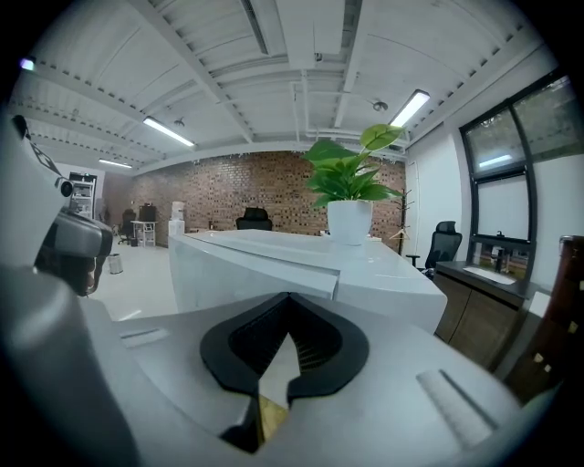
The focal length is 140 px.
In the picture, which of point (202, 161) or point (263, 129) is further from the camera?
point (202, 161)

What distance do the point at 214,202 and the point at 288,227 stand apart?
1819 mm

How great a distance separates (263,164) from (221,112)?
1312mm

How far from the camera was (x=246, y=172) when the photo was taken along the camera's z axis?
9.153 ft

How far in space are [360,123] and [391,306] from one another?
294.0 centimetres

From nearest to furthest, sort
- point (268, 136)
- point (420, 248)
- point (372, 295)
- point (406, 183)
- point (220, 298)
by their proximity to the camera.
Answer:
point (372, 295) → point (220, 298) → point (420, 248) → point (406, 183) → point (268, 136)

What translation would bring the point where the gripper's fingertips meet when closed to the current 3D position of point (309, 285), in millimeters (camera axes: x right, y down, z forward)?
(22, -5, 8)

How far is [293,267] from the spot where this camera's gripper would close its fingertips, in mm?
36

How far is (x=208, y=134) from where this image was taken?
2480 mm

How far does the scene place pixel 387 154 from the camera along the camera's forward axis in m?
2.32

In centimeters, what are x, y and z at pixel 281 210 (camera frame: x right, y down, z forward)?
(-21.6, -41.4, 272.9)

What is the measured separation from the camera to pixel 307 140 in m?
2.59

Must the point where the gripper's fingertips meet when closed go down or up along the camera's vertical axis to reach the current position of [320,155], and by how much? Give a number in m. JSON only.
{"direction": "up", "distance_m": 0.147}

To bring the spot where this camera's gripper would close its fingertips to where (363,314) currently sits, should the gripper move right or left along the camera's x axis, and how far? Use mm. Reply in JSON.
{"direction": "right", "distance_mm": 71}

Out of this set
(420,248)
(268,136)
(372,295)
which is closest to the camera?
(372,295)

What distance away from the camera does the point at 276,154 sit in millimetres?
2702

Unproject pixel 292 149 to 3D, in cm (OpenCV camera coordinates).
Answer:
(0.3, -170.0, 261.7)

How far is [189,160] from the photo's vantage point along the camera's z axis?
290.6 cm

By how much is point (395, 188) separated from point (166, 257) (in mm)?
5191

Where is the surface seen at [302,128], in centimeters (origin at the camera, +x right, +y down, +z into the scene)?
(20.0, -201.7, 233.4)

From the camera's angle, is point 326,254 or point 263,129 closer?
point 326,254

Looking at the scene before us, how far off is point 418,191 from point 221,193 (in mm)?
4052

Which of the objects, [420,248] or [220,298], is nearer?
[220,298]

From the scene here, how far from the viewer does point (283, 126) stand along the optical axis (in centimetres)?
239.5

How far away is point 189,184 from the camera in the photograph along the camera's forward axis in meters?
2.97

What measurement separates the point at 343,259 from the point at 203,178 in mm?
3776

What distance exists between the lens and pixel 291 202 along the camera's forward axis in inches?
106.26
